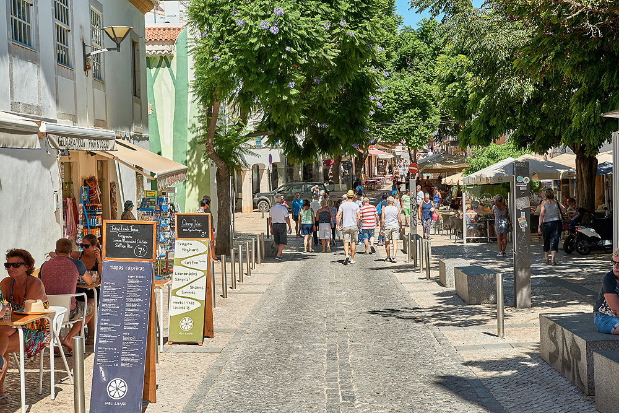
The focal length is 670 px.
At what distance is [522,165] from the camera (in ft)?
34.1

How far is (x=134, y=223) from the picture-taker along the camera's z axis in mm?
6320

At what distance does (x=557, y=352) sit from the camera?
6863mm

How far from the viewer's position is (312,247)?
22.8 m

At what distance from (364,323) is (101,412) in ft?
16.0

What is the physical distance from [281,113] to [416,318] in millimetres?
7852

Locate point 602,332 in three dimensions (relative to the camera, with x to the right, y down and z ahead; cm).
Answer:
(280, 121, 638)

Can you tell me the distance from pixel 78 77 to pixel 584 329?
38.0ft

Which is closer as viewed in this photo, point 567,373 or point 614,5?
point 567,373

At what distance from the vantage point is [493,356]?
7770 millimetres

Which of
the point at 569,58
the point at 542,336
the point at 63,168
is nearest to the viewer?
the point at 542,336

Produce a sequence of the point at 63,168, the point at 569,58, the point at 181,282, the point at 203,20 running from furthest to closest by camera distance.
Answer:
the point at 203,20 > the point at 63,168 > the point at 569,58 > the point at 181,282

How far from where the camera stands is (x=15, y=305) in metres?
6.69

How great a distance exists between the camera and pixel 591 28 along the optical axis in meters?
9.66

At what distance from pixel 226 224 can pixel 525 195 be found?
10246mm

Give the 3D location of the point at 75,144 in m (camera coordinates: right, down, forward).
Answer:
(-3.86, -1.02, 11.04)

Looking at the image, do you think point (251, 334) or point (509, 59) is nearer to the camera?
point (251, 334)

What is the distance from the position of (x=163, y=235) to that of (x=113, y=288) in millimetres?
11089

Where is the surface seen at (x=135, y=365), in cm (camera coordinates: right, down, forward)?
(-156, 143, 598)

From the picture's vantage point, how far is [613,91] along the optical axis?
37.2 ft

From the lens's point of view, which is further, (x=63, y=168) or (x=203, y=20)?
(x=203, y=20)

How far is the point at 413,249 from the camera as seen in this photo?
17141mm

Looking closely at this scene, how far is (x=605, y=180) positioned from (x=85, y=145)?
2034cm
